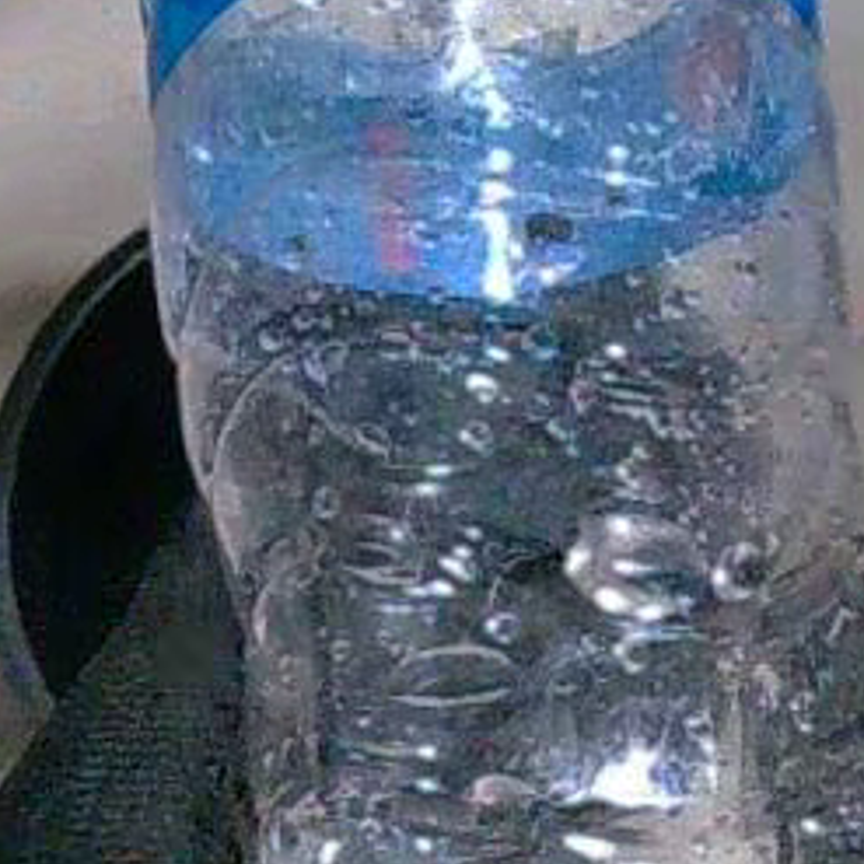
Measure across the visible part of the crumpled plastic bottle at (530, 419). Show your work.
Physical size: about 4.0 cm
Edge pixels: (190, 450), (845, 392)
Size in the image = sqrt((845 - 190)^2 + (450 - 392)^2) = 658 px
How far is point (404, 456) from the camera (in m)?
0.08
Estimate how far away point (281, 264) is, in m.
0.08
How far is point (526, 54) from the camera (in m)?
0.08
